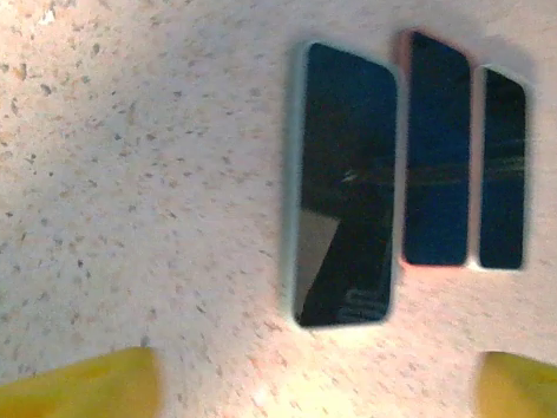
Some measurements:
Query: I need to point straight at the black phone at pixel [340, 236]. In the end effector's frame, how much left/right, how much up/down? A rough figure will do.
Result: 1 centimeter right / 5 centimeters down
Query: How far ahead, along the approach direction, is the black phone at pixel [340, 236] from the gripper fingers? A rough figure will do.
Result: 14 centimeters
